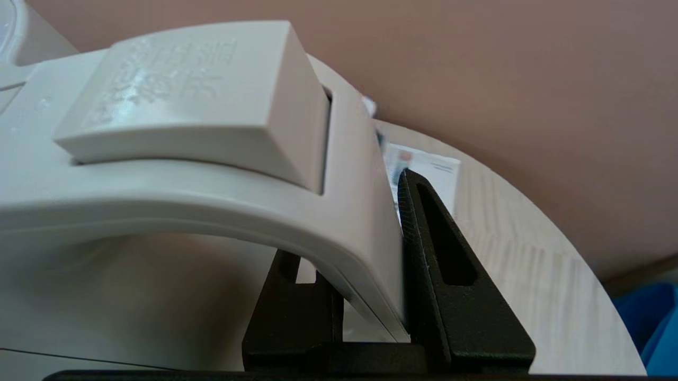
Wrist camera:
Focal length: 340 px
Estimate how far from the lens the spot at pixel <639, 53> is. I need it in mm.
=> Roughly 316 mm.
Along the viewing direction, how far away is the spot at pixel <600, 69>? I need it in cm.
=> The spot at pixel <600, 69> sits about 33.7 cm away.
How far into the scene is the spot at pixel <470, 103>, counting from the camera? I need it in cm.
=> Around 40.4 cm.
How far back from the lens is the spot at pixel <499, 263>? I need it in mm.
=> About 375 mm from the camera.
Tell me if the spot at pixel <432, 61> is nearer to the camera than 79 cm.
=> Yes
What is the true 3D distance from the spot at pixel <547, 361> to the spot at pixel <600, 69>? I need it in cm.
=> 29.2 cm
